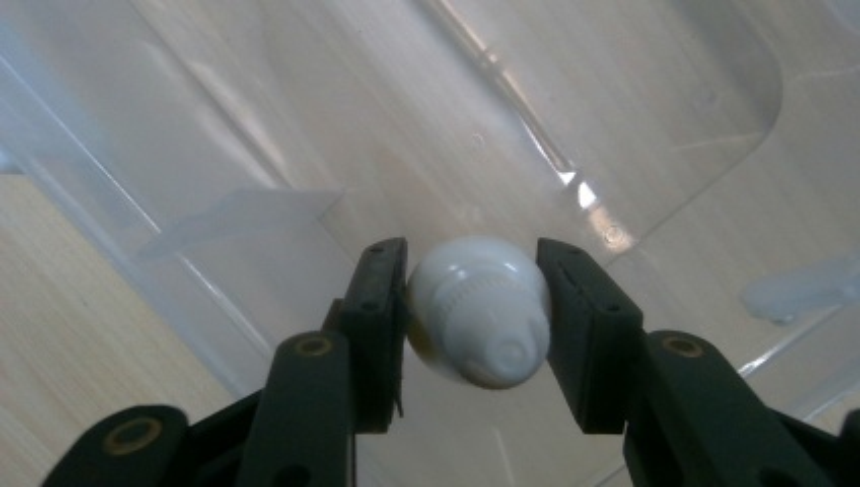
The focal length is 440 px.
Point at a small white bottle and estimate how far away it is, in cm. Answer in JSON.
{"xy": [479, 291], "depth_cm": 7.8}
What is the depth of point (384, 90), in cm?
17.4
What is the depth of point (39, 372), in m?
0.192
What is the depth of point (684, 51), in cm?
17.0
